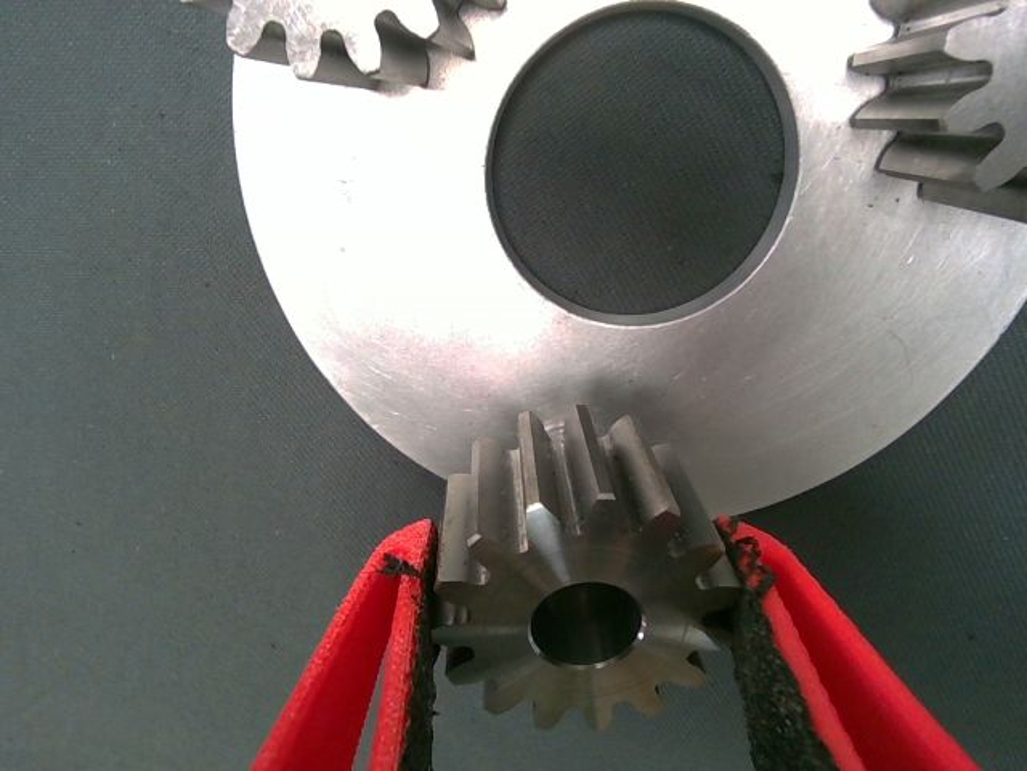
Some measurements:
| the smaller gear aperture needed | 3.9 cm |
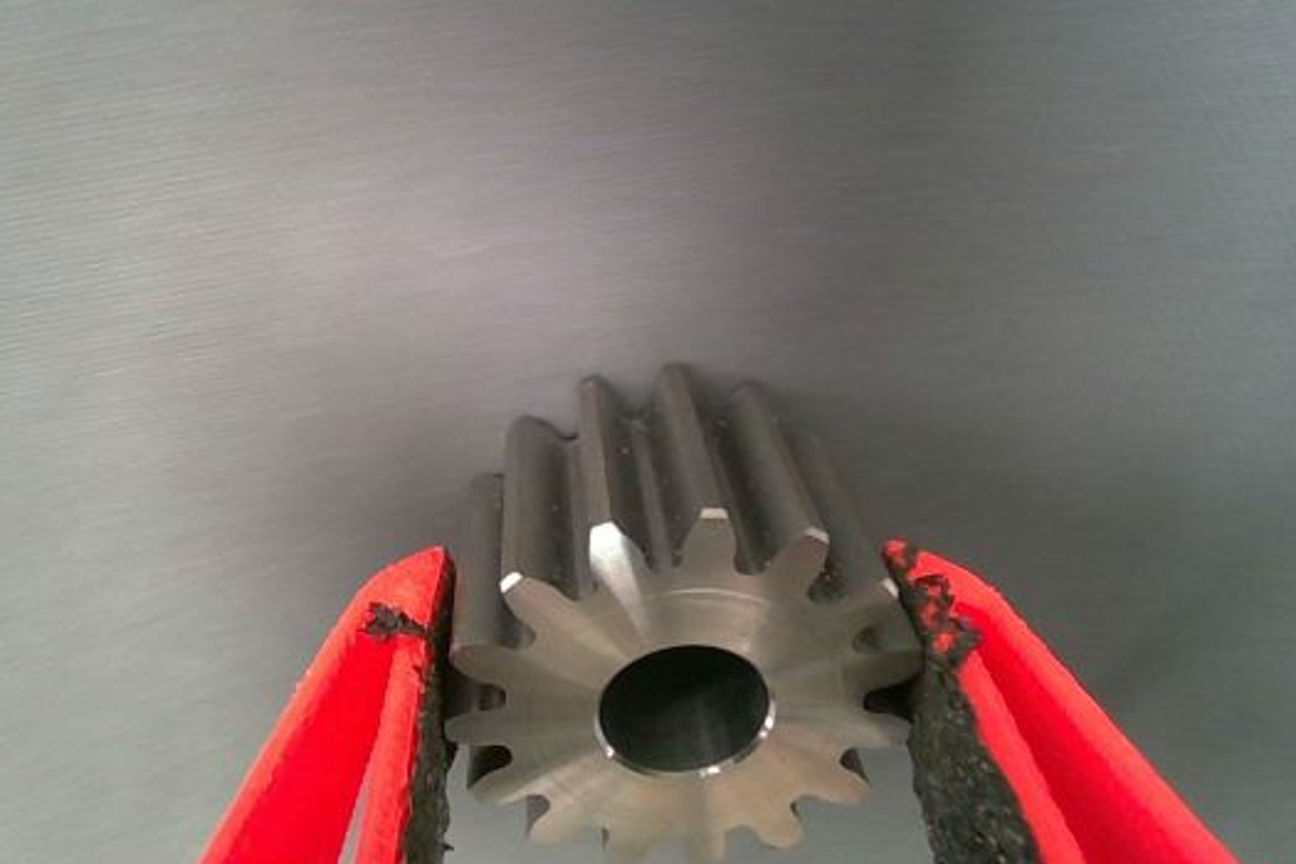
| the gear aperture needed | 3.9 cm |
